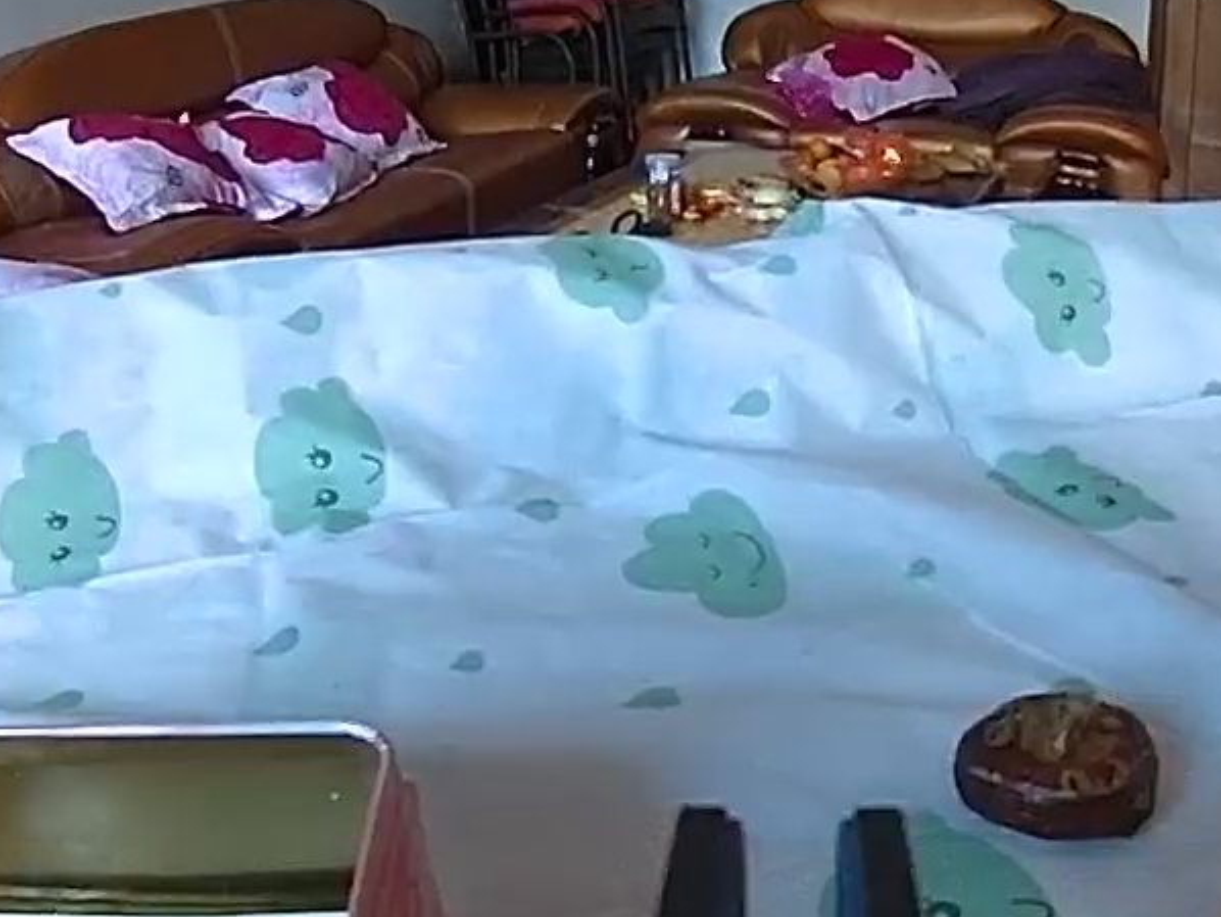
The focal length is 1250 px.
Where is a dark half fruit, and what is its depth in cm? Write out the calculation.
Pixel: (1058, 760)
Edge pixels: (954, 766), (1160, 766)
Size in the image = 1160 − 954 = 206 px
Physical size ≈ 4.3 cm
Distance = focal length × physical size / size in the image = 1250 × 4.3 / 206 = 26.1 cm
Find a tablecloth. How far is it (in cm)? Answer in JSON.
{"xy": [499, 546], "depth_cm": 36.4}
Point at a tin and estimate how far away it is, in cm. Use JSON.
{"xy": [50, 770], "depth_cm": 20.2}
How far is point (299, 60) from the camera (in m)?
3.045
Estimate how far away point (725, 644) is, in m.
0.318
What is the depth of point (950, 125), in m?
3.321
